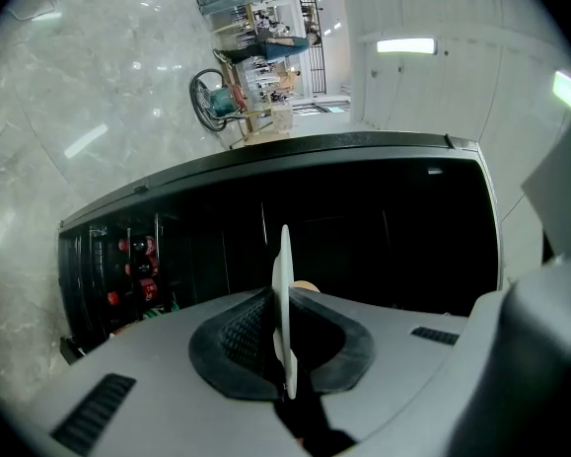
Checking the point at 293,160 against the point at 172,121, the one with less depth is the point at 293,160.
The camera sees the point at 260,136 at a depth of 2.604 m.
The distance from the camera to the point at 199,121 comes out to 1.043 m.
The point at 148,250 is at a depth of 0.311 m.
